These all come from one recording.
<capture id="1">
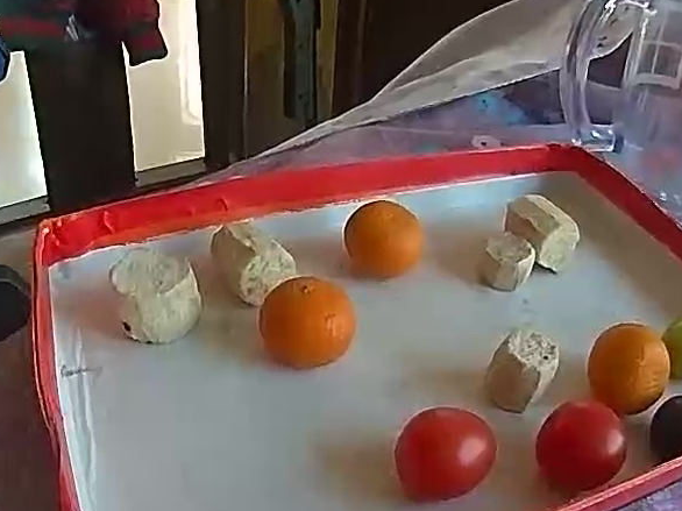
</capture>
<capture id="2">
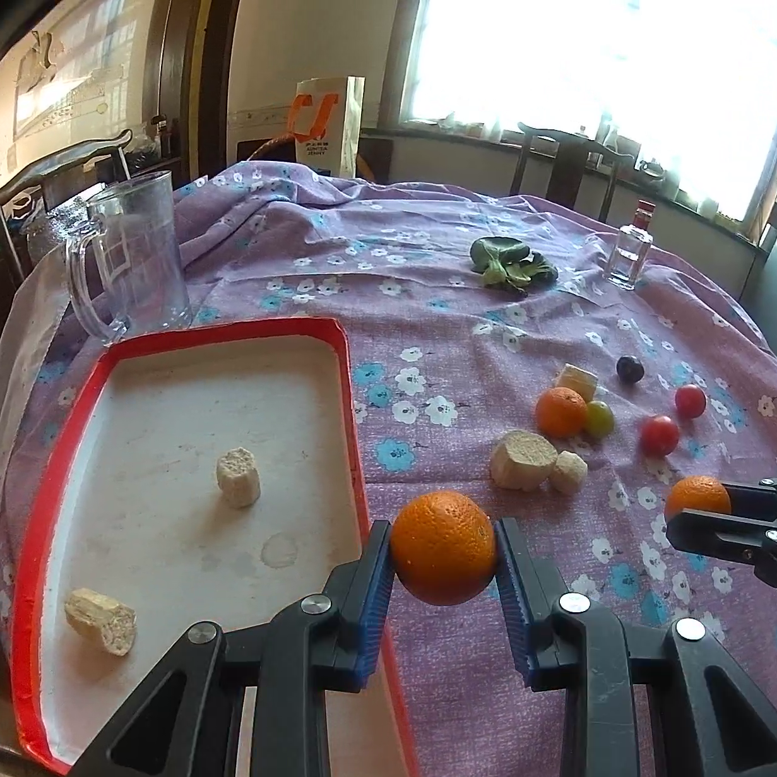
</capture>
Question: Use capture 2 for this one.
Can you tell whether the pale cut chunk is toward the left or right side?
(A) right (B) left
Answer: (A) right

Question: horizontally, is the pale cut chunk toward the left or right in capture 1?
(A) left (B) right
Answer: (A) left

